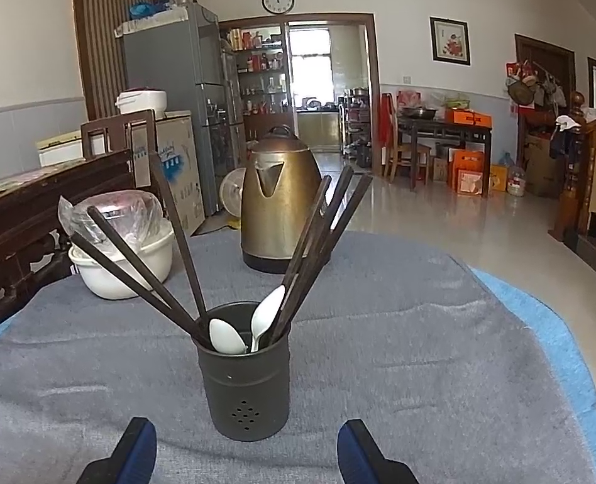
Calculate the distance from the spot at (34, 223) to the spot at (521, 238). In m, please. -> 2.94
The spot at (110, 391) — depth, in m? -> 0.36
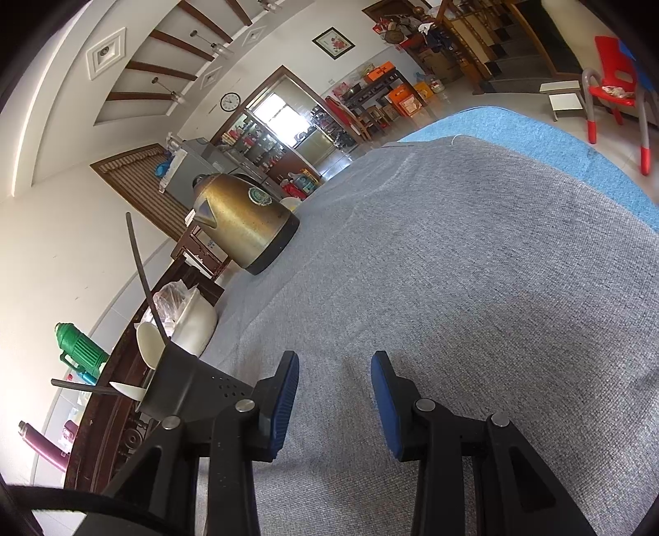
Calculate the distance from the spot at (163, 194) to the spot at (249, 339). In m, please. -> 3.02
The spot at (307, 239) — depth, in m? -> 0.39
